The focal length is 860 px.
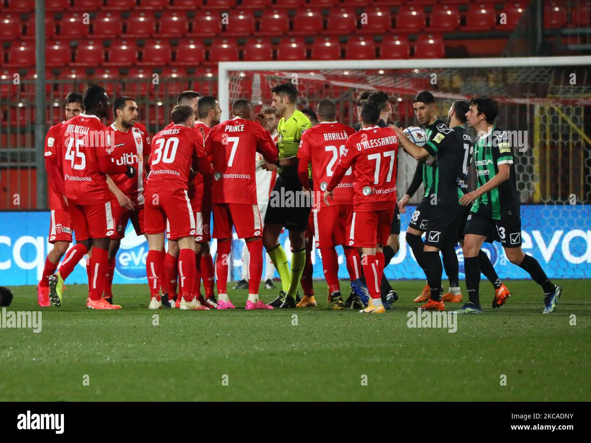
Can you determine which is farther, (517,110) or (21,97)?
(21,97)

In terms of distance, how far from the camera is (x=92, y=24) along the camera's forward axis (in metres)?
20.6

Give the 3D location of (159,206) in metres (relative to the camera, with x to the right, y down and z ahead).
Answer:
(-1.22, -0.14, 7.73)

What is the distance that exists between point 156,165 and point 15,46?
44.6 feet

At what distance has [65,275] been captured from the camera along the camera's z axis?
8.19m

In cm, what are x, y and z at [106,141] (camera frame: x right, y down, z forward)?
(-170, -72, 772)

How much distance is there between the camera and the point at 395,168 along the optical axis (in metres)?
7.52

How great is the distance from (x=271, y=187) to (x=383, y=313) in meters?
2.57

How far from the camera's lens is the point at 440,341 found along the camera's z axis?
5489 mm

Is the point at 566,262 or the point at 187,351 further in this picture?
the point at 566,262

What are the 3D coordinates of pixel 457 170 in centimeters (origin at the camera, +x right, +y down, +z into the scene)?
(143, -45, 759)

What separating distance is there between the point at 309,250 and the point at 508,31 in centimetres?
1155

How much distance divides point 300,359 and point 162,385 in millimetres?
987

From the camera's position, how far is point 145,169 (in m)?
8.52

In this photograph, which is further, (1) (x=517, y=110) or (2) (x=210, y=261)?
(1) (x=517, y=110)

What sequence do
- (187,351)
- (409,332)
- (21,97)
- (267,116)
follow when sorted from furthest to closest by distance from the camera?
(21,97)
(267,116)
(409,332)
(187,351)

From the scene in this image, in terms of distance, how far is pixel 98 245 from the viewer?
25.6ft

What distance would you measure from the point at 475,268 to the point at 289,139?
90.7 inches

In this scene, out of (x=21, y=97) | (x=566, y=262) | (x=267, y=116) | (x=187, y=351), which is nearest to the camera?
(x=187, y=351)

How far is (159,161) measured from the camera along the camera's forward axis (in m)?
7.69

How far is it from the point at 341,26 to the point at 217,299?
11.5 meters

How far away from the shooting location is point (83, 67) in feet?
62.8

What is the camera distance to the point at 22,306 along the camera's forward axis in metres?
8.16
